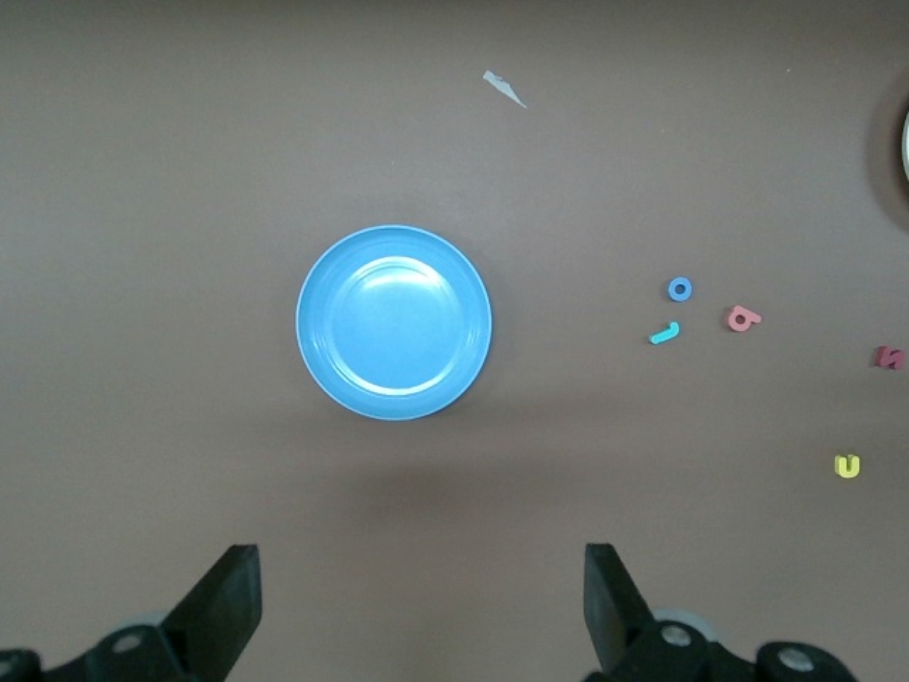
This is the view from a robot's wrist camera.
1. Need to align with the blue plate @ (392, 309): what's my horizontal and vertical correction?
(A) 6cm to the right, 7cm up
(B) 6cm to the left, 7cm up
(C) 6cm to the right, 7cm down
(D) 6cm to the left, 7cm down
(B) 6cm to the left, 7cm up
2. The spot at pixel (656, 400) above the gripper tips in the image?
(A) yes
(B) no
(A) yes
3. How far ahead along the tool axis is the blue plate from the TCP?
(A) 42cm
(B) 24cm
(A) 42cm
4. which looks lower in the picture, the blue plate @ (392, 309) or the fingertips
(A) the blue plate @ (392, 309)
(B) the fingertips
(B) the fingertips
